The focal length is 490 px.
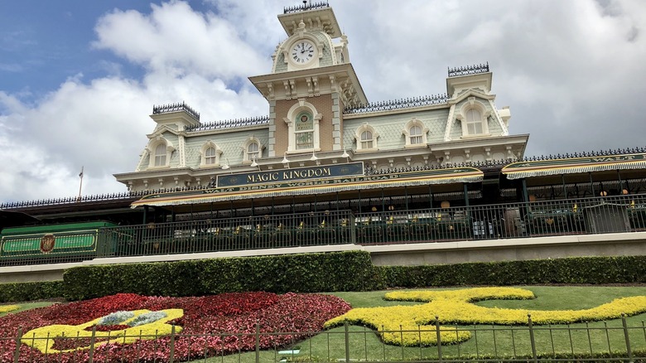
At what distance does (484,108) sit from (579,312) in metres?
20.6

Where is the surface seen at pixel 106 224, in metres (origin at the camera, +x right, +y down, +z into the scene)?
(-9.50, 1.87, 21.33)

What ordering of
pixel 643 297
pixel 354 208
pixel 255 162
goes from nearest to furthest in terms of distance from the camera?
pixel 643 297 → pixel 354 208 → pixel 255 162

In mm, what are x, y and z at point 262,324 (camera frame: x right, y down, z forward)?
(-1426, 3348, 11391)

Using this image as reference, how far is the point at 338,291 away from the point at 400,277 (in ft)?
7.15

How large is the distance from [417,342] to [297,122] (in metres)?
23.7

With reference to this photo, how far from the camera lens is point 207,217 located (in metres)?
23.4

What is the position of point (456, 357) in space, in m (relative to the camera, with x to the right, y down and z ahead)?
(2.27, 2.98, 8.24)

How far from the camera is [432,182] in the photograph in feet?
62.2

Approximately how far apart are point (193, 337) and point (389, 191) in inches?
472

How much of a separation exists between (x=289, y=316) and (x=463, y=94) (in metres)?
22.2

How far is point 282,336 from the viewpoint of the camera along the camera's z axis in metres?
10.2

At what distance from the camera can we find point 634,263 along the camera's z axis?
47.4ft

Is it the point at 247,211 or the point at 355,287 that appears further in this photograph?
the point at 247,211

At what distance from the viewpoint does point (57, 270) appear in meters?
19.3

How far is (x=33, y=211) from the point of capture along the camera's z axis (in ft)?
84.2

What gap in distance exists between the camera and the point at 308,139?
31.0m

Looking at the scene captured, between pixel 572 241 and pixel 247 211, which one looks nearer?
pixel 572 241

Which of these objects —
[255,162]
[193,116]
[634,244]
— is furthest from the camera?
[193,116]

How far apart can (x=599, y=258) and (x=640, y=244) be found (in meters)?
1.69

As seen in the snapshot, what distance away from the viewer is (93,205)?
80.2 ft

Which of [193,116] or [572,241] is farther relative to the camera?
[193,116]

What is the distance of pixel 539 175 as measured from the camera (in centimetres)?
1834
